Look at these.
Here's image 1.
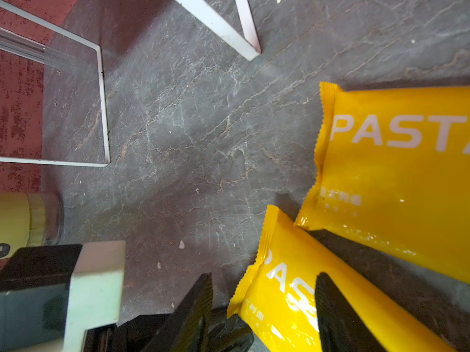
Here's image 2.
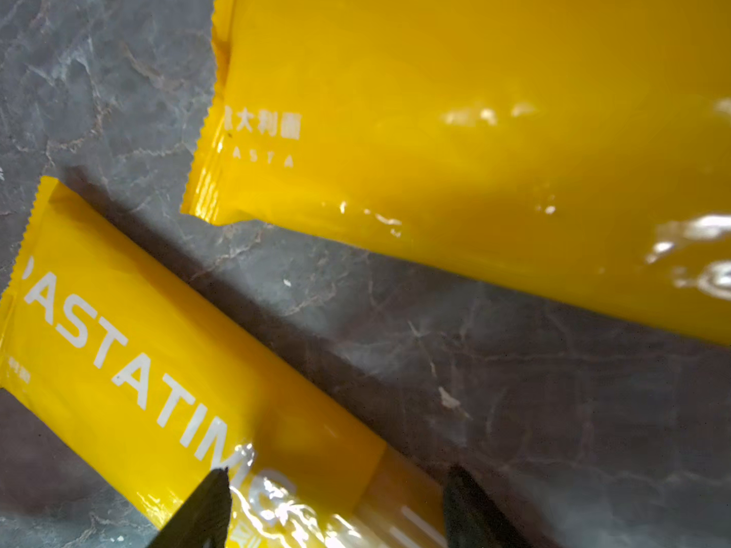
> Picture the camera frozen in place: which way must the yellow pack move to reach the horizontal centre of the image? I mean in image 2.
Right
